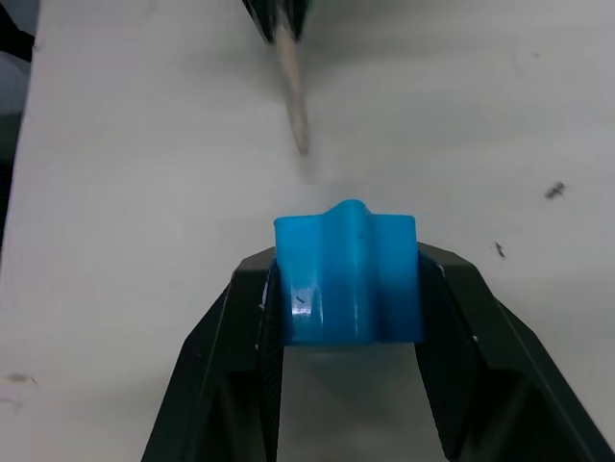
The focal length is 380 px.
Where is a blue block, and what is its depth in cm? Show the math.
Location: (347, 260)
Opposite edges: (343, 202), (352, 343)
Size in pixels = sqrt((352 - 343)**2 + (343 - 202)**2) = 141 px
Physical size ~ 2.9 cm
Depth = focal length * physical size / size in pixels = 380 * 2.9 / 141 = 7.8 cm
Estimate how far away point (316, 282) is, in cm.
7.9
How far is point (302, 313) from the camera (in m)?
0.08
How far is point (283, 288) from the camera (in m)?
0.08
